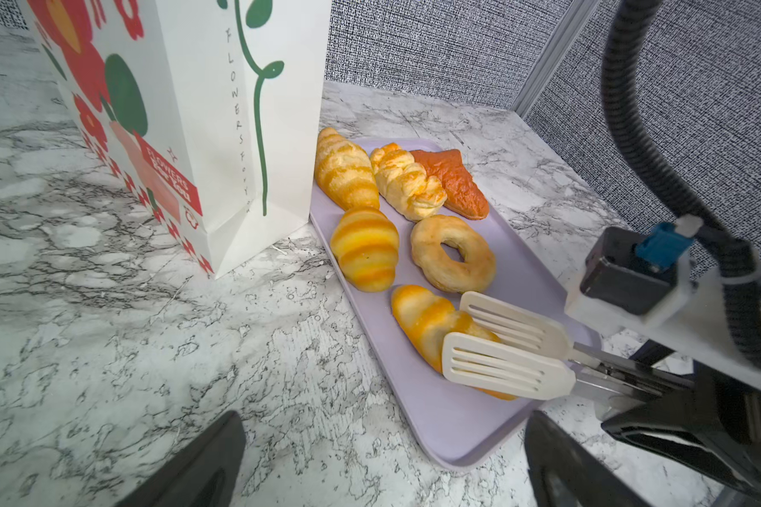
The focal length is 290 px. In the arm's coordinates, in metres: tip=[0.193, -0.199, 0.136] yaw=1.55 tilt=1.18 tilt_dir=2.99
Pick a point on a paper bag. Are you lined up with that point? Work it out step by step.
Paper bag: at (190, 84)
Where the gripper would land if lowered straight down: (317, 475)
Error right in the picture ~ -0.106 m
Error up in the picture ~ 0.138 m
Picture right, in the arm's axes = (cos(yaw), sin(yaw)) = (cos(1.55), sin(1.55)) = (0.021, 1.000)
Picture up, in the arm's axes = (-sin(yaw), cos(yaw)) = (-1.000, 0.021)
Move = error right * picture right + error up * picture up = -0.106 * (0.021, 1.000) + 0.138 * (-1.000, 0.021) = (-0.140, -0.103) m
New position = tip + move = (0.193, -0.199) + (-0.140, -0.103) = (0.053, -0.302) m
Distance to move = sqrt((-0.140)**2 + (-0.103)**2) = 0.174 m
Lined up (within 0.02 m)? 0.174 >= 0.02, so no
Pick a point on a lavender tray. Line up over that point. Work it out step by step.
Lavender tray: at (461, 422)
Where the gripper would land if lowered straight down: (317, 475)
Error right in the picture ~ 0.112 m
Error up in the picture ~ 0.035 m
Picture right, in the arm's axes = (cos(yaw), sin(yaw)) = (cos(1.55), sin(1.55)) = (0.021, 1.000)
Picture up, in the arm's axes = (-sin(yaw), cos(yaw)) = (-1.000, 0.021)
Move = error right * picture right + error up * picture up = 0.112 * (0.021, 1.000) + 0.035 * (-1.000, 0.021) = (-0.033, 0.113) m
New position = tip + move = (0.193, -0.199) + (-0.033, 0.113) = (0.160, -0.086) m
Distance to move = sqrt((-0.033)**2 + 0.113**2) = 0.118 m
Lined up before the move (within 0.02 m)? 0.118 >= 0.02, so no
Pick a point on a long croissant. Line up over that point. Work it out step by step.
Long croissant: at (413, 191)
Where the gripper would land if lowered straight down: (317, 475)
Error right in the picture ~ 0.074 m
Error up in the picture ~ 0.266 m
Picture right, in the arm's axes = (cos(yaw), sin(yaw)) = (cos(1.55), sin(1.55)) = (0.021, 1.000)
Picture up, in the arm's axes = (-sin(yaw), cos(yaw)) = (-1.000, 0.021)
Move = error right * picture right + error up * picture up = 0.074 * (0.021, 1.000) + 0.266 * (-1.000, 0.021) = (-0.264, 0.080) m
New position = tip + move = (0.193, -0.199) + (-0.264, 0.080) = (-0.071, -0.119) m
Distance to move = sqrt((-0.264)**2 + 0.080**2) = 0.276 m
Lined up before the move (within 0.02 m)? 0.276 >= 0.02, so no
